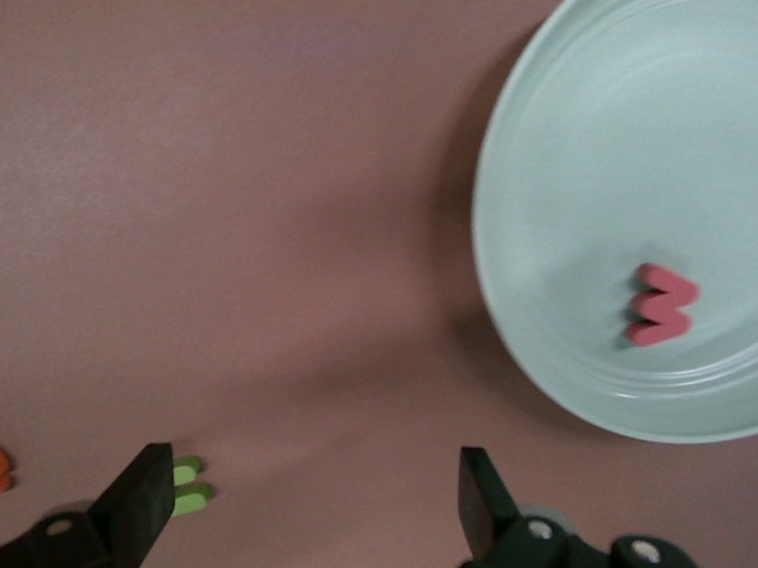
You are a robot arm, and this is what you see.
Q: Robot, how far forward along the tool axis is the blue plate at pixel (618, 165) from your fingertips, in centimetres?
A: 4.7 cm
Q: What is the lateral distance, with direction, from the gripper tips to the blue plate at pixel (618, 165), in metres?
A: 0.120 m to the right
